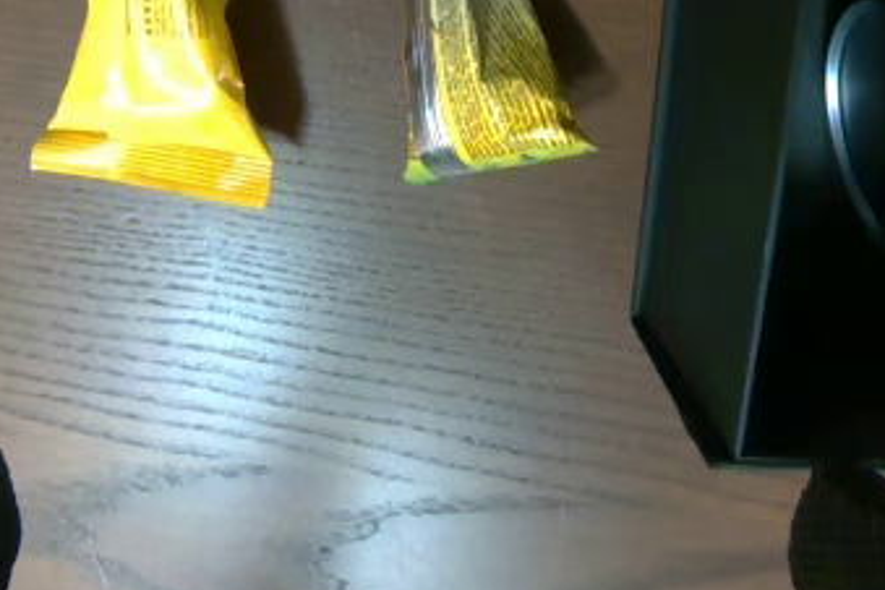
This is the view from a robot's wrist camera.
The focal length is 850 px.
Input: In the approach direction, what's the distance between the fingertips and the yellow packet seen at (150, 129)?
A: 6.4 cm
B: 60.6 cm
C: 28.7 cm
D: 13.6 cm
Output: D
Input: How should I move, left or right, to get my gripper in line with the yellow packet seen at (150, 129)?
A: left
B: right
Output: A
